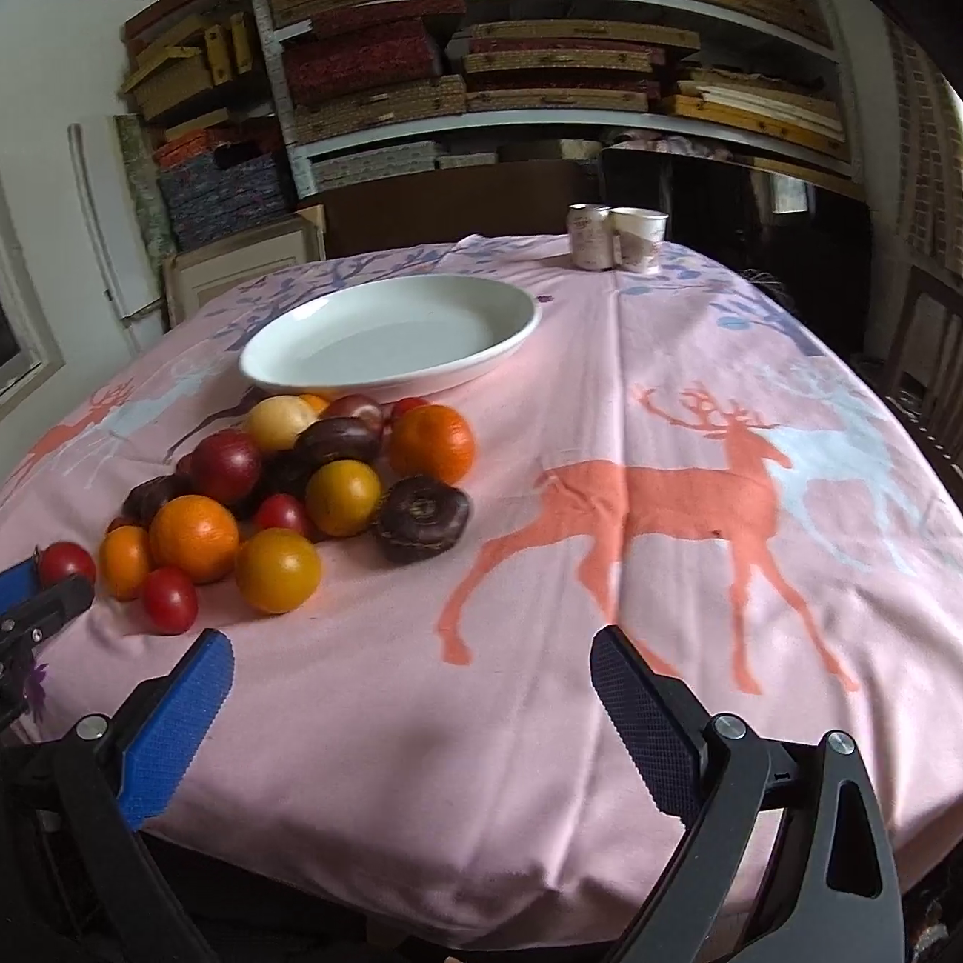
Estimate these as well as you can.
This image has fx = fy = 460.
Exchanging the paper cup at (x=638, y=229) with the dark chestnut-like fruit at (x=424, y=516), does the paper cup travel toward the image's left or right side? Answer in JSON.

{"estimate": "left"}

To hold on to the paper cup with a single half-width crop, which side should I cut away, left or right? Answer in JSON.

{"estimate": "left"}

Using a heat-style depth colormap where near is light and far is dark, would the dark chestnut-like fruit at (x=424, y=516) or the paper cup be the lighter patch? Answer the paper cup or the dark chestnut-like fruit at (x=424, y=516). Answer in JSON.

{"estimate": "the dark chestnut-like fruit"}

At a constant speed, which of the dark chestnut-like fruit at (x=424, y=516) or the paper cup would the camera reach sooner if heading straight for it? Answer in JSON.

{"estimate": "the dark chestnut-like fruit"}

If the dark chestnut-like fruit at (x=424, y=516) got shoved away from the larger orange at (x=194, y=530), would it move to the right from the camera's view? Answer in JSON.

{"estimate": "yes"}

